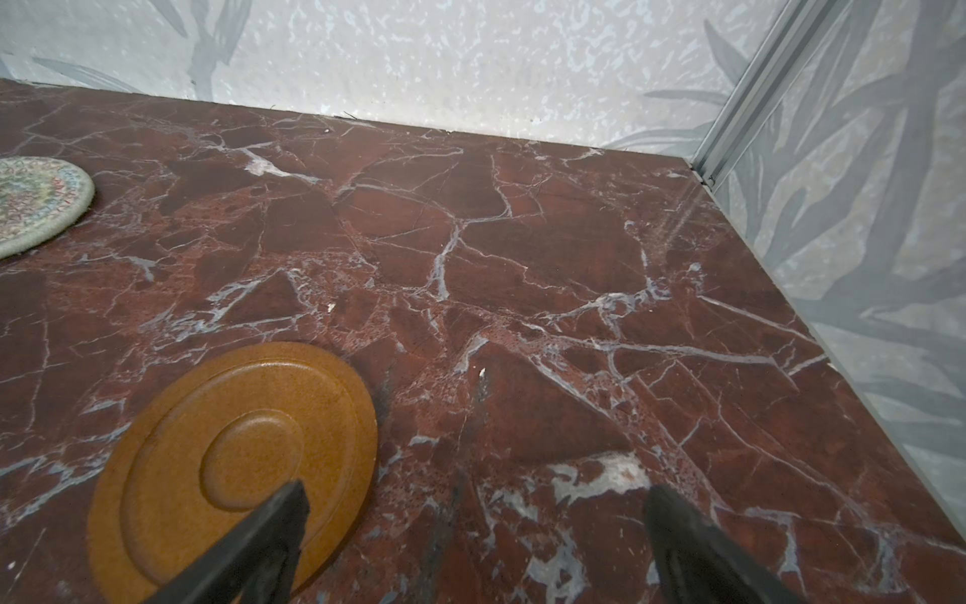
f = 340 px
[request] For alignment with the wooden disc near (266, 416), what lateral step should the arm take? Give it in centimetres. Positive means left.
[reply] +9.5
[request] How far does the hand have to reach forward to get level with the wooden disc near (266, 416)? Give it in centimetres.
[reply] 6.2
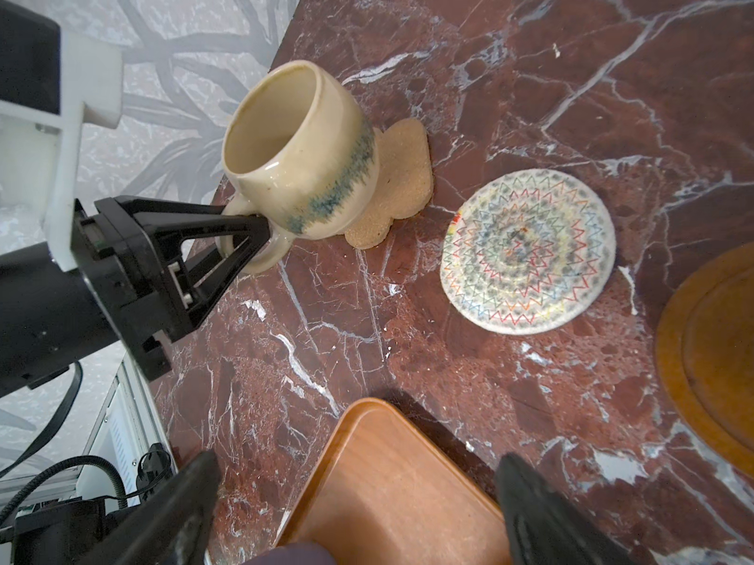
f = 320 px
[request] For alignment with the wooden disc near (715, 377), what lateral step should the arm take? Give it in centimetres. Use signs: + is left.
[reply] -17.2
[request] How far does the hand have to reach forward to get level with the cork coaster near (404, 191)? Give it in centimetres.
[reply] 22.2
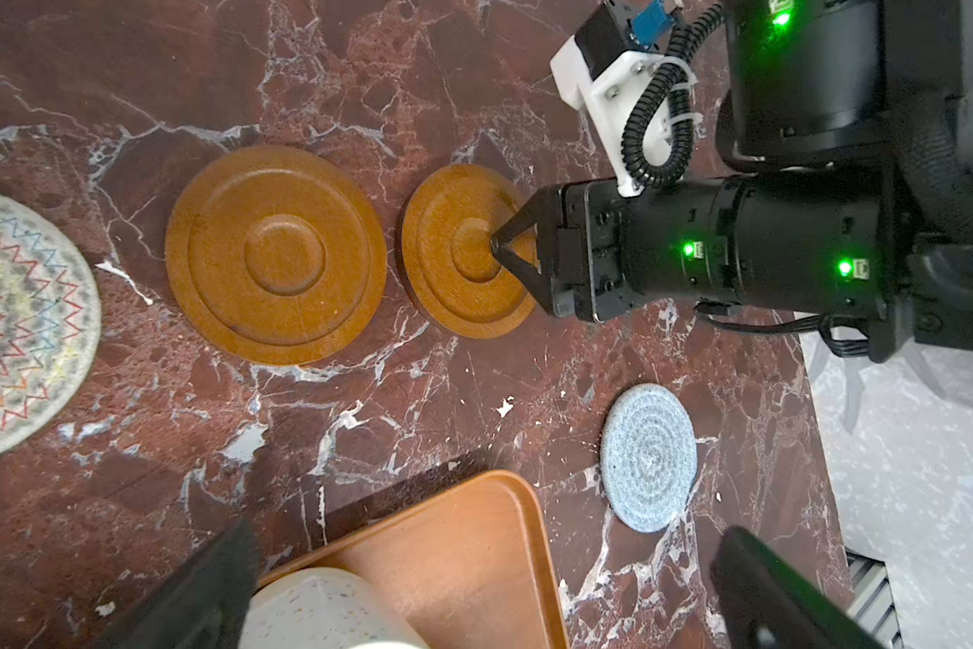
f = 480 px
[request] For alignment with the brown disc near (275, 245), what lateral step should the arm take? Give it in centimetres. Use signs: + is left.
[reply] +10.7
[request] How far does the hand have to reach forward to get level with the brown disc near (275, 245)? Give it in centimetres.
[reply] 17.5
